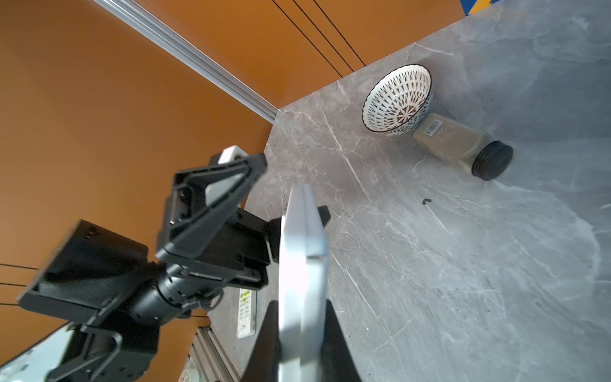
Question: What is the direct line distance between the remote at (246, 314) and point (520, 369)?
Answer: 18.3 in.

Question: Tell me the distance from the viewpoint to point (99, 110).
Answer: 21.6 in.

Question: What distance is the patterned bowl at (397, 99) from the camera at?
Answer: 15.8 in.

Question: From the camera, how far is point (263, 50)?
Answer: 23.3 in.

